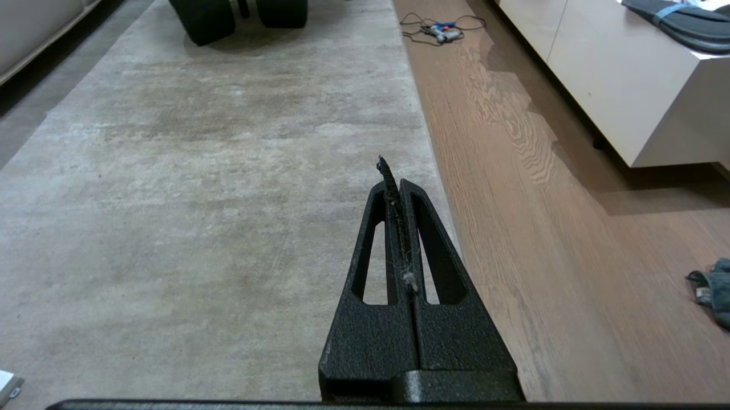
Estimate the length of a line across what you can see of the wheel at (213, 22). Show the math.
True span ≈ 24.3 cm
Opposite edges: (182, 22), (234, 22)
Apparent span = 234 − 182 = 52 px
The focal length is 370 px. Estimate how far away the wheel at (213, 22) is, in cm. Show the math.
Depth = focal length × true span ÷ apparent span = 370 × 24.3 ÷ 52 = 172.9 cm
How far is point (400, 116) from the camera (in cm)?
132.0
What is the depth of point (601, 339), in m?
0.769
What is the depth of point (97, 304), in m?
0.864
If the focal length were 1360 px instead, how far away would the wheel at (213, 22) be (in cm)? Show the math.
Depth = focal length × true span ÷ apparent span = 1360 × 24.3 ÷ 52 = 635.5 cm
